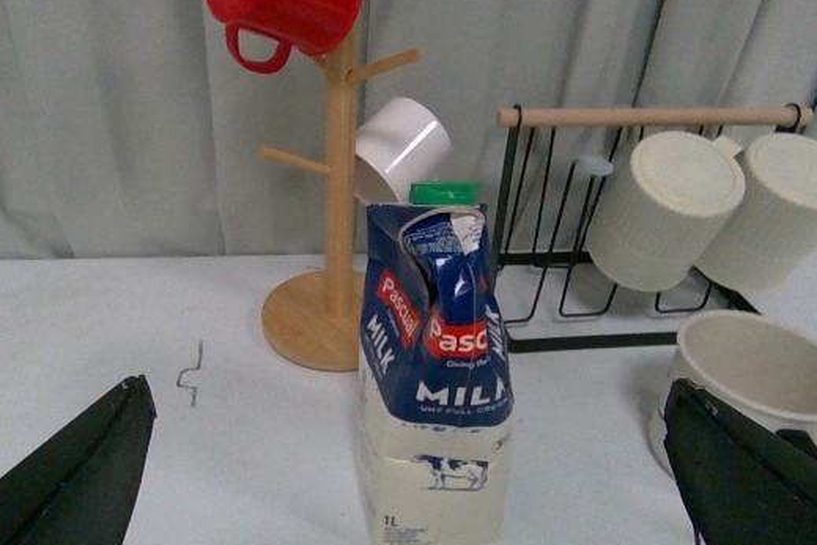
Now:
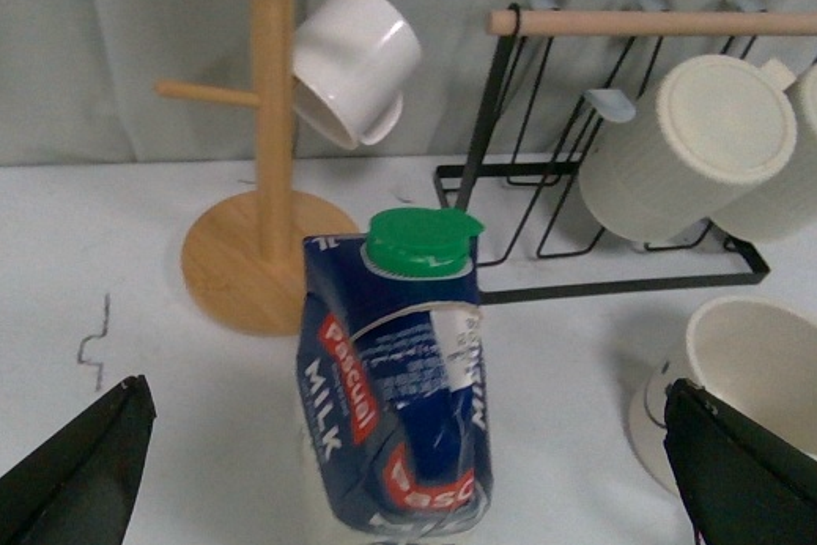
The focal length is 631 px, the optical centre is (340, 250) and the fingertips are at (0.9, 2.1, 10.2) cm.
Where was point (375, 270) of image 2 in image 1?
[414, 205]
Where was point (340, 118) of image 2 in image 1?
[391, 187]
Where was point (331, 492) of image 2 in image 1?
[387, 396]
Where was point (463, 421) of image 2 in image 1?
[474, 274]
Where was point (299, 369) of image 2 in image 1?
[363, 327]
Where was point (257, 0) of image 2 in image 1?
[332, 95]
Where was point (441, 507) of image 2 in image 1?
[465, 354]
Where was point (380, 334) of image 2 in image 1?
[417, 228]
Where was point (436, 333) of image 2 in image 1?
[454, 226]
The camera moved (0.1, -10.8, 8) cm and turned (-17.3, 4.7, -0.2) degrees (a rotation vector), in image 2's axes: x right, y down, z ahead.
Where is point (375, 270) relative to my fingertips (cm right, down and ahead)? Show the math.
Match in image 1: (414, 205)
Lens distortion: small
Corrected for the turn = (414, 205) rotated by (17.3, -4.7, 0.2) degrees = (365, 4)
Disparity in y = 4 - 270 = -266 px
Pixels from centre = 4 - 250 = -246 px
Depth = (focal length × move down - pixels from centre × move ahead) / disparity = (631 × (-10.8) - (-246) × 8) / (-266) = (-6814.8 - (-1968)) / (-266) = -4846.8 / (-266) = 18.2 cm
Right of the camera = (x - centre x) × depth / focal length = (375 - 340) × 18.2 / 631 = 1.0 cm
Down from the camera = (y - centre y) × depth / focal length = (270 - 250) × 18.2 / 631 = 0.6 cm
Offset = (right, down, depth) - fingertips = (1.0, 0.6, 18.2) - (0.9, 2.1, 10.2) = (0.1, -1.5, 8.0) cm
Between the fingers? no
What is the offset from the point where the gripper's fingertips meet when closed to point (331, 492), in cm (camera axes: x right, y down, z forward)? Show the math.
Match in image 1: (387, 396)
Lens distortion: small
Corrected for the turn = (387, 396) rotated by (17.3, -4.7, 0.2) degrees = (334, 203)
Disparity in y = 203 - 492 = -289 px
Pixels from centre = 203 - 250 = -47 px
Depth = (focal length × move down - pixels from centre × move ahead) / disparity = (631 × (-10.8) - (-47) × 8) / (-289) = (-6814.8 - (-376)) / (-289) = -6438.8 / (-289) = 22.3 cm
Right of the camera = (x - centre x) × depth / focal length = (331 - 340) × 22.3 / 631 = -0.3 cm
Down from the camera = (y - centre y) × depth / focal length = (492 - 250) × 22.3 / 631 = 8.6 cm
Offset = (right, down, depth) - fingertips = (-0.3, 8.6, 22.3) - (0.9, 2.1, 10.2) = (-1.2, 6.5, 12.1) cm
Between the fingers? no
